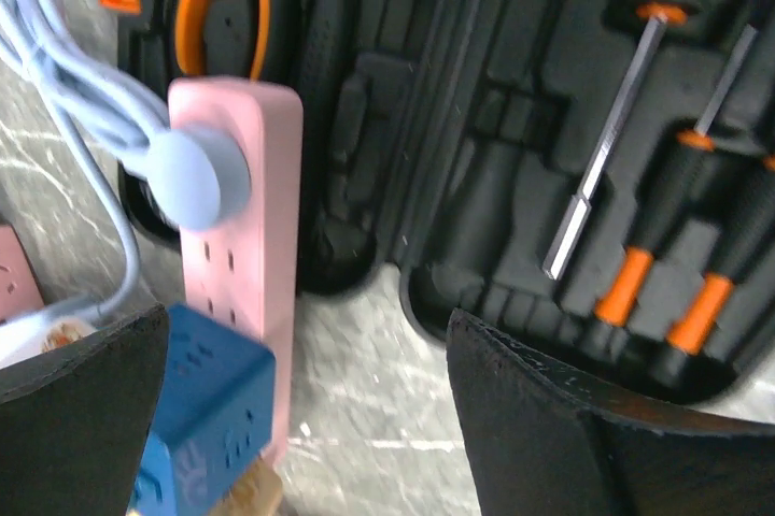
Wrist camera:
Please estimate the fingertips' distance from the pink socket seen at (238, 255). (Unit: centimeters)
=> The Euclidean distance from the gripper fingertips to the pink socket seen at (238, 255) is 4.8 centimeters.
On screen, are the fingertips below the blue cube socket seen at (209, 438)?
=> No.
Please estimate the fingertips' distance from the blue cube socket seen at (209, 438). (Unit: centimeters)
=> The Euclidean distance from the gripper fingertips to the blue cube socket seen at (209, 438) is 6.1 centimeters.
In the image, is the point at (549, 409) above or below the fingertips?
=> The point at (549, 409) appears below the fingertips in the image.
